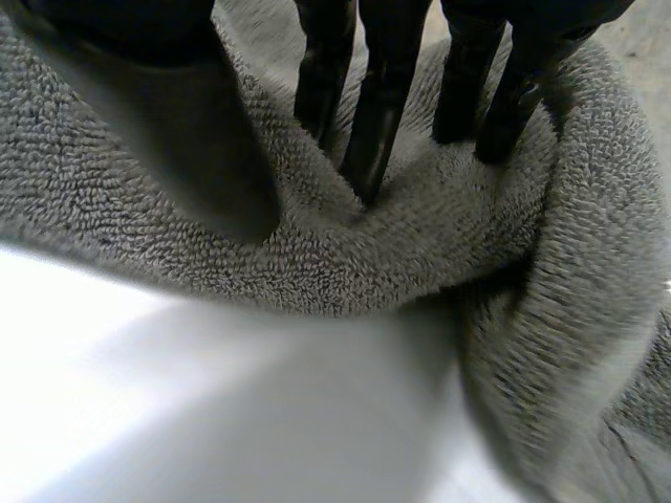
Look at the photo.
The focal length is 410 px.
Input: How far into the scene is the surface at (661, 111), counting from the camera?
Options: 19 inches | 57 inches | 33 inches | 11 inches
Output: 19 inches
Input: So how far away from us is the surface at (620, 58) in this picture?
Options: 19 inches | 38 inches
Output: 19 inches
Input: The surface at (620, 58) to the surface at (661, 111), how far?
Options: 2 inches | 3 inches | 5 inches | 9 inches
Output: 3 inches
